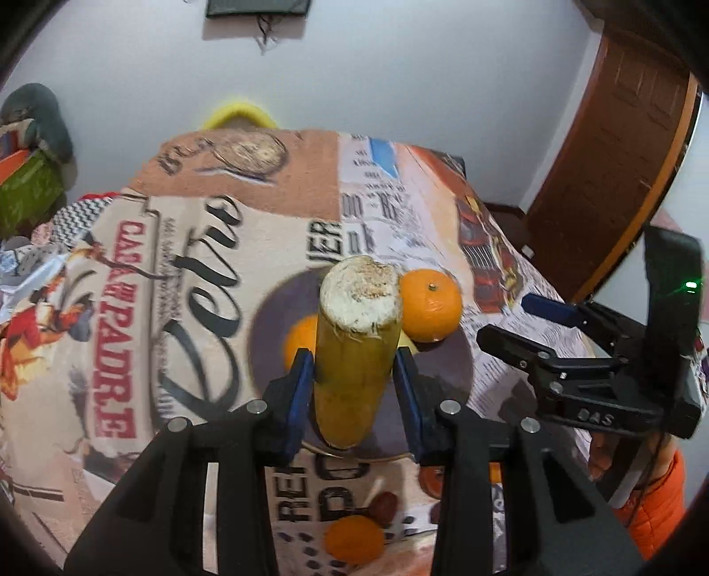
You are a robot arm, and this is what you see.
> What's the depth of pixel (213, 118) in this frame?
86.8 cm
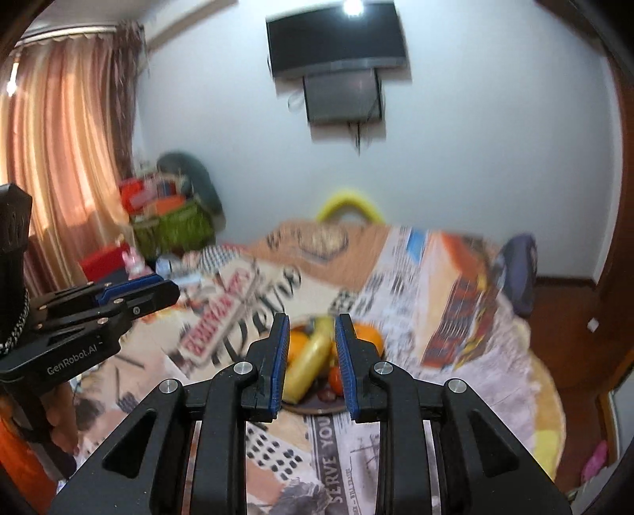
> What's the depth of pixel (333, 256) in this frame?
60.9 cm
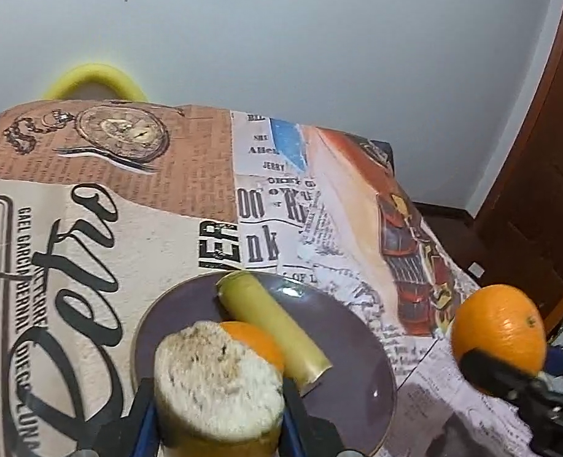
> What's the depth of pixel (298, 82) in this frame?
135.2 cm
